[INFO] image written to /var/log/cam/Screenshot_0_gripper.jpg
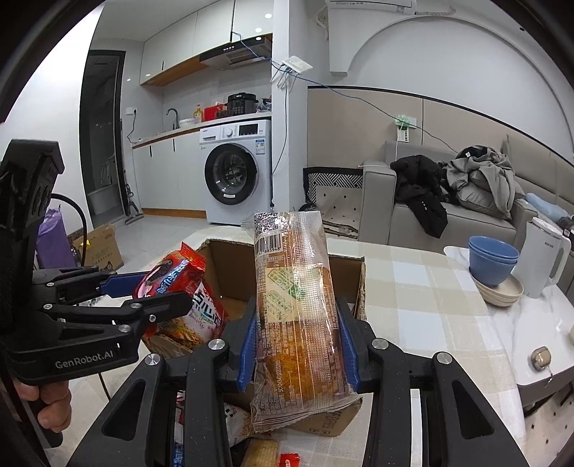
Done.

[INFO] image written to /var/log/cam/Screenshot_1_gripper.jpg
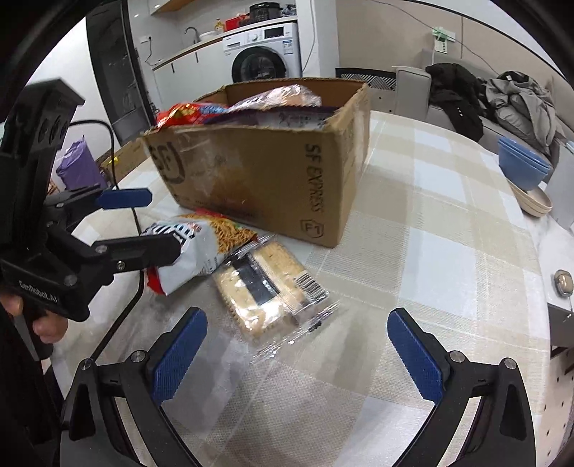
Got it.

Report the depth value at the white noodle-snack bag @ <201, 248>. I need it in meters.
0.13 m

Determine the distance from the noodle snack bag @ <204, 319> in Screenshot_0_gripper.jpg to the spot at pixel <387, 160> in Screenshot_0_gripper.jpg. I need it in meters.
1.87 m

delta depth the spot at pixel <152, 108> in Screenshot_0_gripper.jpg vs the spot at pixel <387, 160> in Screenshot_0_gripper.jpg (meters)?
0.36 m

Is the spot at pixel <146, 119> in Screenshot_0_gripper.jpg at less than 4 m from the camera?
Yes

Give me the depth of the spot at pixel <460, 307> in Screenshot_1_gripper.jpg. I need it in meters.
0.13 m

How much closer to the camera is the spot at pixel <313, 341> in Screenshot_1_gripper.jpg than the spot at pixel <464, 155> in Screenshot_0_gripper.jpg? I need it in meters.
1.11 m

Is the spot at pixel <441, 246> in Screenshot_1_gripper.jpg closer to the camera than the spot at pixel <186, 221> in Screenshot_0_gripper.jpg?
Yes

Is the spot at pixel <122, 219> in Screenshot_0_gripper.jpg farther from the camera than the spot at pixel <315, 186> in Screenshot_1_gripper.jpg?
Yes

